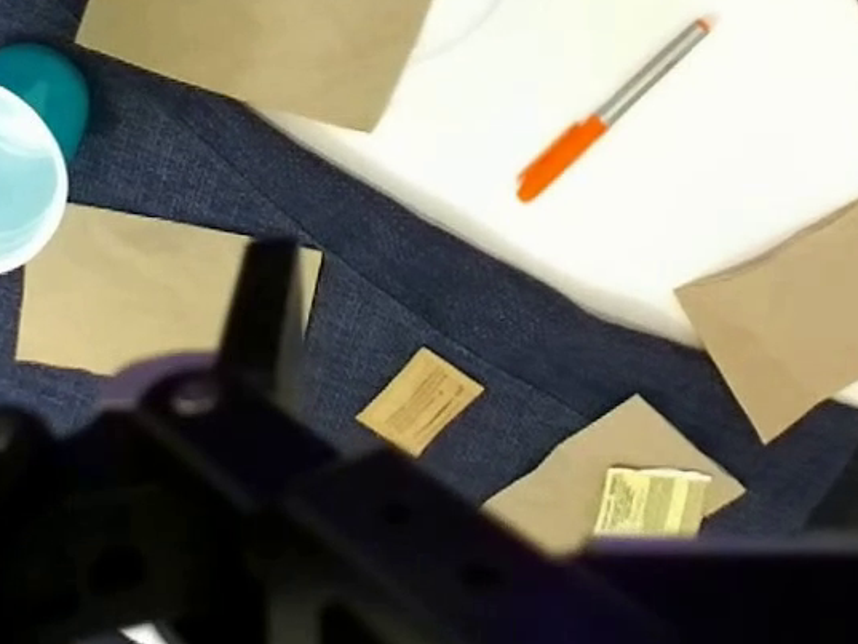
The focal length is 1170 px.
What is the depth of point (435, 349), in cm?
67.4
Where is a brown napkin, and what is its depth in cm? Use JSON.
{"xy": [261, 3], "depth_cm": 60.7}
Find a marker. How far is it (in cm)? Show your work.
Position in the image: (587, 131)
Edges: (518, 196), (703, 18)
Apparent span = sqrt((703 - 518)^2 + (196 - 18)^2) = 257 px
Real span: about 13.7 cm
Depth = focal length * real span / apparent span = 1170 * 13.7 / 257 = 62.4 cm
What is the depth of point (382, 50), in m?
0.62
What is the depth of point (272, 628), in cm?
9.7
